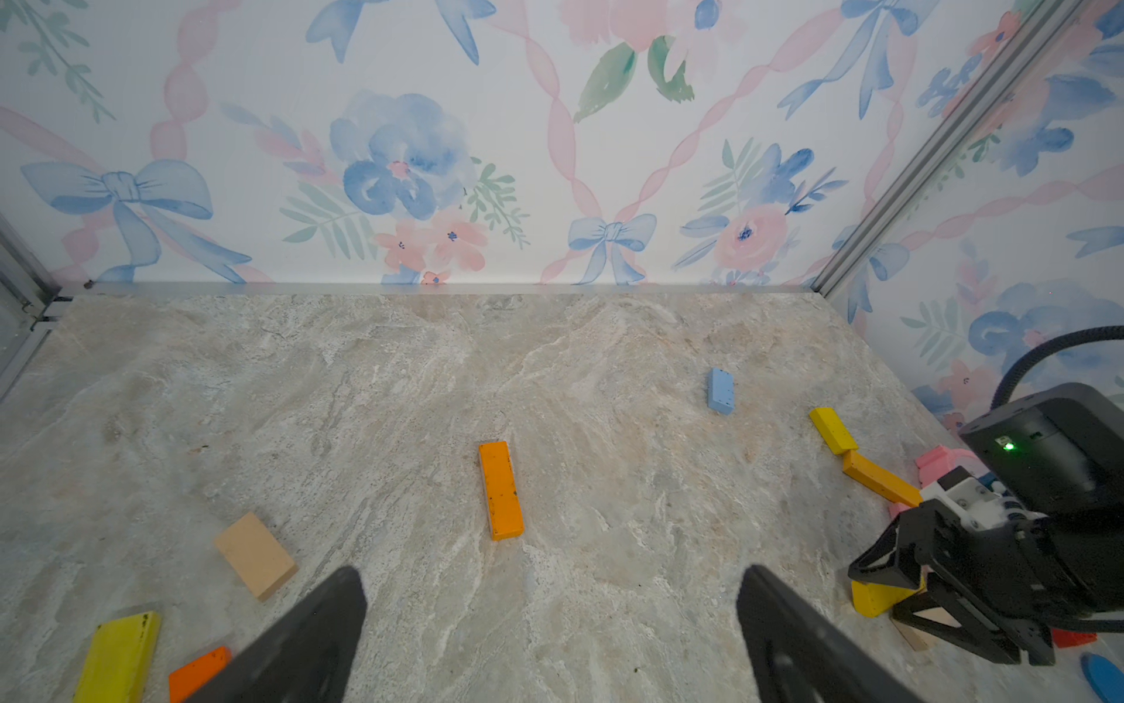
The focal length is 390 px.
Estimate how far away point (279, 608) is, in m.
0.292
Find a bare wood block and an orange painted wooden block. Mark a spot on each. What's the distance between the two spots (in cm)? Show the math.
Bare wood block: pixel (247, 545), depth ≈ 30.1 cm
Orange painted wooden block: pixel (505, 516), depth ≈ 35.4 cm
Difference across the image ≈ 19.1 cm
Depth difference = 35.4 - 30.1 = 5.3 cm
Distance = sqrt(difference across the image^2 + depth difference^2) = sqrt(19.1^2 + 5.3^2) = 19.8 cm
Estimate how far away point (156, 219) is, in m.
0.428
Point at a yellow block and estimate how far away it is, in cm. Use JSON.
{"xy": [829, 426], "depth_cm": 52.0}
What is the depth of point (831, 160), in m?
0.603
